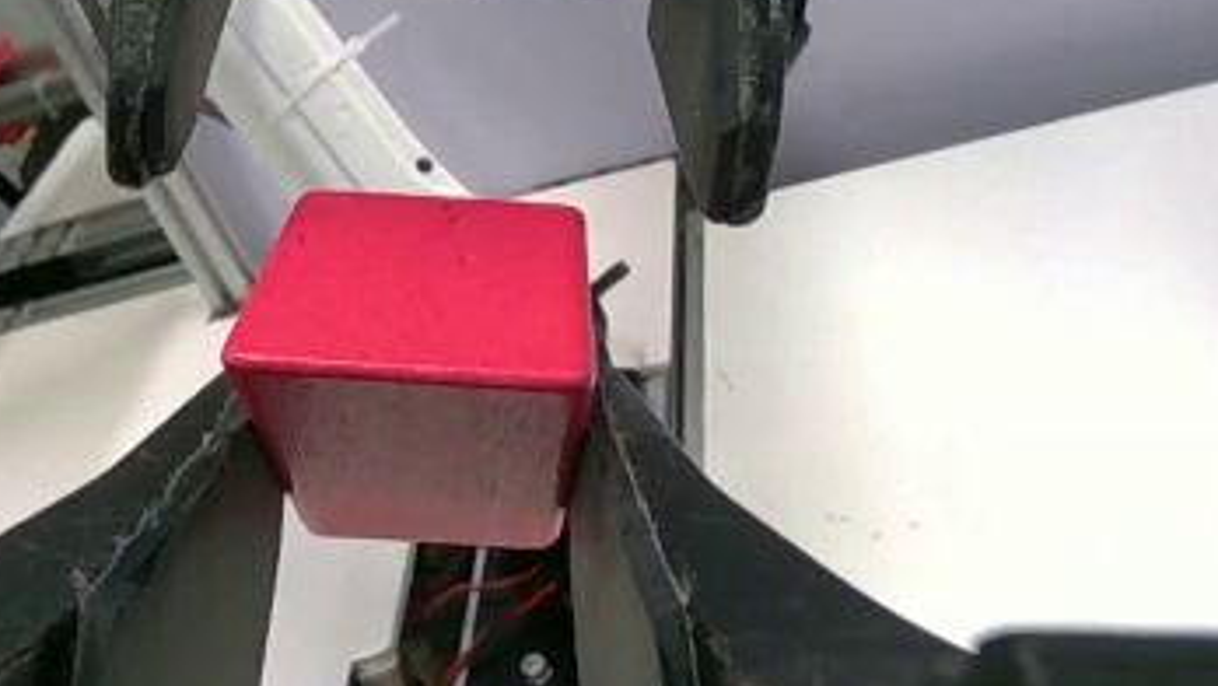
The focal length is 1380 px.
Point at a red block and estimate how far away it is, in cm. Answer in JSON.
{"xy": [414, 351], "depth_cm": 11.1}
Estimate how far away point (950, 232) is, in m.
0.704
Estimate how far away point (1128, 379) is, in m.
0.577
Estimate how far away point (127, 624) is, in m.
0.084
